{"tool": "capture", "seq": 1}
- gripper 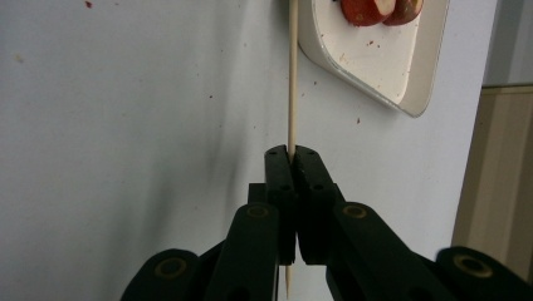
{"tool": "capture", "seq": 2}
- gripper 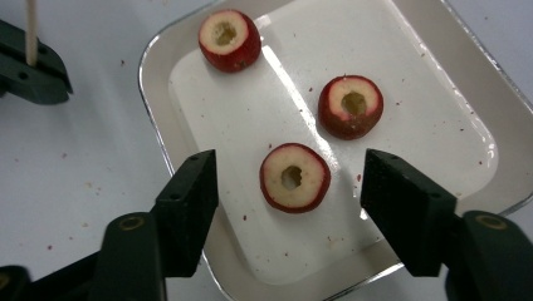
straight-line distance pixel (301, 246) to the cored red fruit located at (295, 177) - 1.4 inches
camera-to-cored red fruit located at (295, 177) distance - 4.6 inches
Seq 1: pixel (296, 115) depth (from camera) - 5.6 inches
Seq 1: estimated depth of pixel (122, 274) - 3.7 inches
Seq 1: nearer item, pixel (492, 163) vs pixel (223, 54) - pixel (223, 54)
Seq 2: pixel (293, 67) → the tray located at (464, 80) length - 3.3 inches
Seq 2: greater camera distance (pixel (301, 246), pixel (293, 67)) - pixel (293, 67)
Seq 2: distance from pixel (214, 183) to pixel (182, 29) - 3.7 inches
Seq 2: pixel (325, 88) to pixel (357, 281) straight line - 3.2 inches
